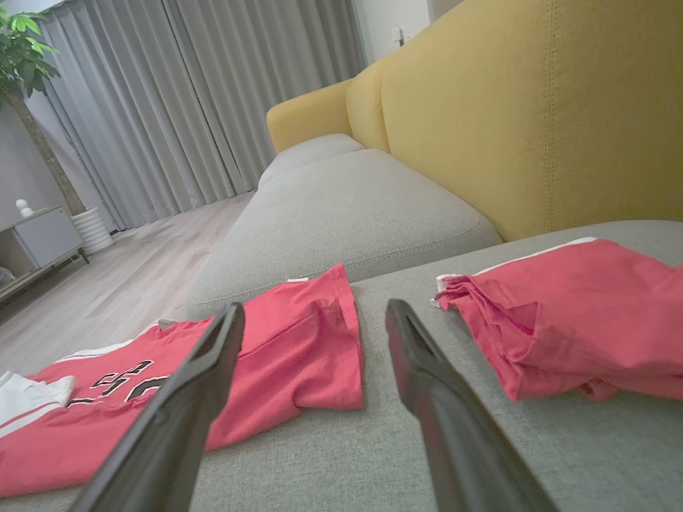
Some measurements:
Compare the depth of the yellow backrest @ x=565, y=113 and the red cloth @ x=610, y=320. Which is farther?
the yellow backrest
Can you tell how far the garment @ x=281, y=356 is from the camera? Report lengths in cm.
25.3 cm
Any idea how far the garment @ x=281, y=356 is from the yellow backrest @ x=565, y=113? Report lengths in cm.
46.3 cm
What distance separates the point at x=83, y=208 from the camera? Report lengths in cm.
291.2 cm
